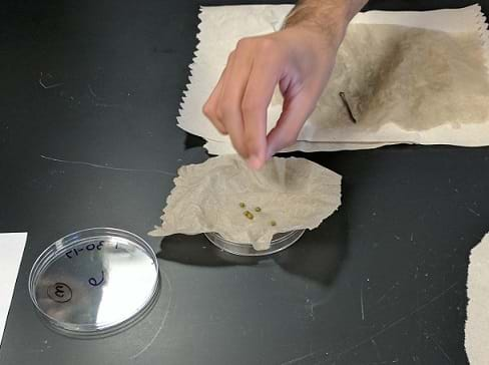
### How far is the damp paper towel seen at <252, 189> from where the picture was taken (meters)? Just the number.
0.747

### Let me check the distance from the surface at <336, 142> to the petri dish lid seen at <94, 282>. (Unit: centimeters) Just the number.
23.1

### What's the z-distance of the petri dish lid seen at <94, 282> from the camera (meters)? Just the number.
0.696

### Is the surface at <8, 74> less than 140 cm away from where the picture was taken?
yep

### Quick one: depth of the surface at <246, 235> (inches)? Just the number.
27.9

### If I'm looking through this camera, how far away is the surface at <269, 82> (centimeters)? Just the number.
66.1

